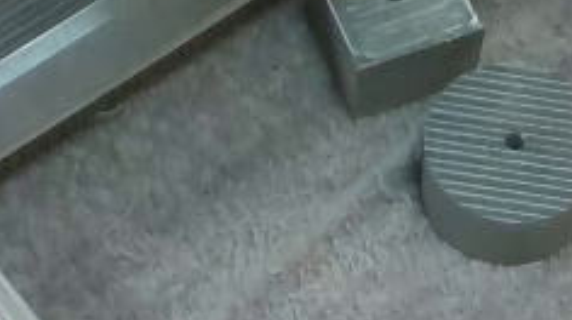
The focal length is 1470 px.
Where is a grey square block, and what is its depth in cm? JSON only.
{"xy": [403, 32], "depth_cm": 41.4}
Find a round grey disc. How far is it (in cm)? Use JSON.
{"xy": [510, 139], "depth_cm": 40.2}
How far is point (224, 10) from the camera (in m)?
0.425
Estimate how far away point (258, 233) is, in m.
0.416
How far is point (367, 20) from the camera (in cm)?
41.6
